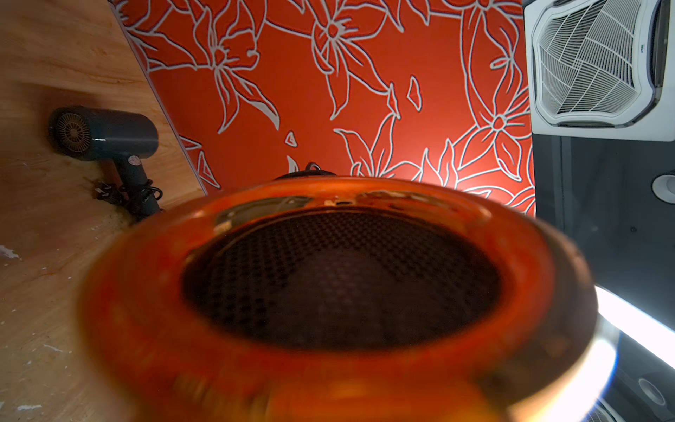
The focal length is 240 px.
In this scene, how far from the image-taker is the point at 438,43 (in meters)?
0.621

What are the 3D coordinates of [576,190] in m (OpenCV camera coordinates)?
(2.325, -0.127, 2.343)

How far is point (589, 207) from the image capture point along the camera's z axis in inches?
93.36

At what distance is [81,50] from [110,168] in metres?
0.206

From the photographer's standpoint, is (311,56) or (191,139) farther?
(191,139)

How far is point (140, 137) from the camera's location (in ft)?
1.297

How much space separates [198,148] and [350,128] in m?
0.439

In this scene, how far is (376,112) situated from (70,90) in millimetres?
609

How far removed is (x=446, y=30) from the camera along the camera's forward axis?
0.613 meters

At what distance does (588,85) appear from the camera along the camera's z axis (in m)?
1.547

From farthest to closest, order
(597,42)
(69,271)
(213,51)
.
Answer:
(597,42) → (213,51) → (69,271)

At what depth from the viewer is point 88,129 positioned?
32.7cm

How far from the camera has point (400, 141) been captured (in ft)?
2.270

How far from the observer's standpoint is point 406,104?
66.2 cm

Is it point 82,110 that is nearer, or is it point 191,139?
point 82,110

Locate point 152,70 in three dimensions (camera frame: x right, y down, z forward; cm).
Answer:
(-49.5, -32.8, 61.8)

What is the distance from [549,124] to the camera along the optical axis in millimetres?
1926

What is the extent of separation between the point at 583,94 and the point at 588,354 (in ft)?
7.566

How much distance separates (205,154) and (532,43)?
2.497 metres

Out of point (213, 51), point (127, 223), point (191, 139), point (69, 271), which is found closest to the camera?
point (69, 271)

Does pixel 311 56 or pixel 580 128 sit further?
pixel 580 128

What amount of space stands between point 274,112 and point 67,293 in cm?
52.1

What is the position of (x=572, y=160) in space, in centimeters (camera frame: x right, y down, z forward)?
(220.7, -38.6, 225.5)
